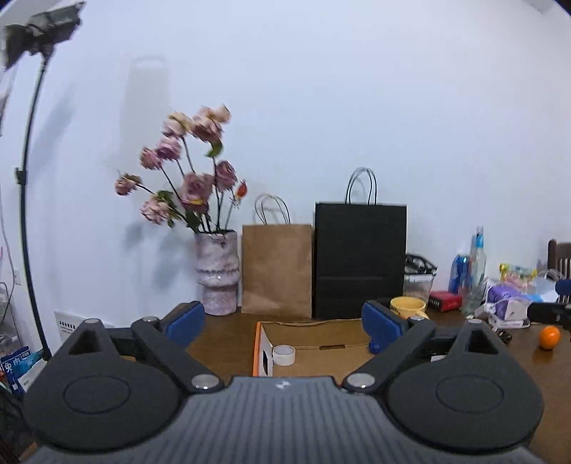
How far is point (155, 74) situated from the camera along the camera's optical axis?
0.776 metres

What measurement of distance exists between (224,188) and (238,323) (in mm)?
361

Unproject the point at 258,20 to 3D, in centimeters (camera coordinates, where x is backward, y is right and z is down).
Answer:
(-73.8, -9.5, -80.3)

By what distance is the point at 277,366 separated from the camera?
1.615 feet

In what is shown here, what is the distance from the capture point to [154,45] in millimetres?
760

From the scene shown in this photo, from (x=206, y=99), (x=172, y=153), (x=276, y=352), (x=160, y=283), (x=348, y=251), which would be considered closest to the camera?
(x=276, y=352)

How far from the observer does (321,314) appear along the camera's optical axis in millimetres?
725

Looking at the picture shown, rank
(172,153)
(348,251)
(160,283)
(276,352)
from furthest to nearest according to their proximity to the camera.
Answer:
1. (160,283)
2. (348,251)
3. (172,153)
4. (276,352)

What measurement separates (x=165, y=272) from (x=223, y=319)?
0.298 metres

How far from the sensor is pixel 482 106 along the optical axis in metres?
0.730

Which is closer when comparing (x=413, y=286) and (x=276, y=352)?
(x=276, y=352)

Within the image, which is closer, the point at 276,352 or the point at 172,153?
the point at 276,352

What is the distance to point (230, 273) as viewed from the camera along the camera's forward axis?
2.418 feet

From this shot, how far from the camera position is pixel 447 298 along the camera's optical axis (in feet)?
2.357

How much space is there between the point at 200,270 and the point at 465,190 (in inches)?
36.02

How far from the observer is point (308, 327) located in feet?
1.832

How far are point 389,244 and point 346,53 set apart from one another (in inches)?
26.06

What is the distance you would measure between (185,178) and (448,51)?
3.542ft

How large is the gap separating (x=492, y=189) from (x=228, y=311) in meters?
1.027

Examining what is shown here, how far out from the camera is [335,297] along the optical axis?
2.360ft

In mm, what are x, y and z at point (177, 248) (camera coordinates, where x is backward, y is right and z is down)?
(-846, -359, 37)

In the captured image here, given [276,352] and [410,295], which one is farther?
[410,295]

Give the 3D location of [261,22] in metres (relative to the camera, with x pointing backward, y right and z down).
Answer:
(-0.739, -0.085, -0.790)
